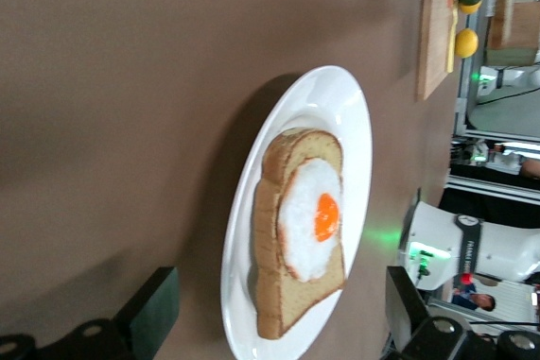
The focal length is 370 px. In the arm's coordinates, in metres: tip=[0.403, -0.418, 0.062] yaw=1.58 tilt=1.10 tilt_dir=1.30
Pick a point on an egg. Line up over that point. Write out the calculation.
Egg: at (309, 217)
Going straight down, the gripper lands at: (228, 256)
Gap right in the picture ≈ 0.083 m
Gap up in the picture ≈ -0.024 m, ignoring height (the point only appears above the landing spot because of the viewpoint)
Picture right, in the arm's axes = (cos(yaw), sin(yaw)) = (cos(1.58), sin(1.58)) = (-0.009, 1.000)
Picture up, in the arm's axes = (-sin(yaw), cos(yaw)) = (-1.000, -0.009)
Move = gap right × picture right + gap up × picture up = 0.083 × (-0.009, 1.000) + (-0.024) × (-1.000, -0.009) = (0.023, 0.083) m
New position = tip + move = (0.403, -0.418) + (0.023, 0.083) = (0.426, -0.335) m
Distance to move = √(0.023² + 0.083²) = 0.086 m
Already lined up (within 0.02 m)? 0.086 ≥ 0.02, so no
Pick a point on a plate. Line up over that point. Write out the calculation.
Plate: at (324, 100)
Going straight down, the gripper lands at: (228, 256)
Gap right in the picture ≈ 0.137 m
Gap up in the picture ≈ 0.046 m
Picture right, in the arm's axes = (cos(yaw), sin(yaw)) = (cos(1.58), sin(1.58)) = (-0.009, 1.000)
Picture up, in the arm's axes = (-sin(yaw), cos(yaw)) = (-1.000, -0.009)
Move = gap right × picture right + gap up × picture up = 0.137 × (-0.009, 1.000) + 0.046 × (-1.000, -0.009) = (-0.047, 0.137) m
New position = tip + move = (0.403, -0.418) + (-0.047, 0.137) = (0.356, -0.281) m
Distance to move = √((-0.047)² + 0.137²) = 0.145 m
Already lined up (within 0.02 m)? 0.145 ≥ 0.02, so no
